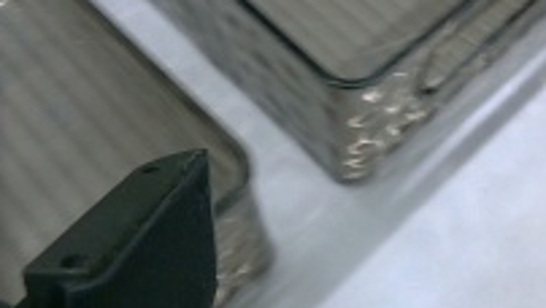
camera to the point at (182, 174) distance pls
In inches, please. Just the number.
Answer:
3.6
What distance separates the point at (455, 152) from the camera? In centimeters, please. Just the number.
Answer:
23.5
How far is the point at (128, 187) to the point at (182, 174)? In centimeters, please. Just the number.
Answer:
0.8
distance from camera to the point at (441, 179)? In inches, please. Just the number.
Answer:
9.1
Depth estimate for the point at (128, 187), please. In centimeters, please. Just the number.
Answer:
8.9
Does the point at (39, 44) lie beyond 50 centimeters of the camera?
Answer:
No.
